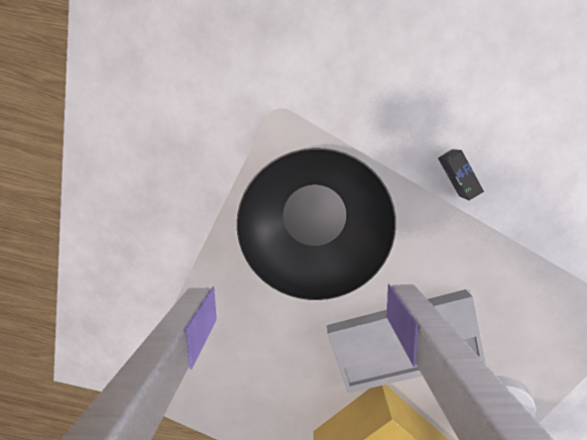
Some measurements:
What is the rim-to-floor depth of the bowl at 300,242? Around 0.050m
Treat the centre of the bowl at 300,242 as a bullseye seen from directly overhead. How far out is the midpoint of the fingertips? Around 0.021m
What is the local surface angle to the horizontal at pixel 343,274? Around 53°
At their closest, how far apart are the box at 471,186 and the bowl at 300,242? Around 0.074m
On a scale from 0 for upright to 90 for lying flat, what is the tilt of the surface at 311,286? Around 27°
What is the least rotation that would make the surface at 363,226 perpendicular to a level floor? Around 51°
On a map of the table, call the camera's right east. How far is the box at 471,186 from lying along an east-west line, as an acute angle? Around 55°
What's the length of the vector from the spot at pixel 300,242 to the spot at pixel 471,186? Around 0.187m
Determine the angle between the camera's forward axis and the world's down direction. Around 16°
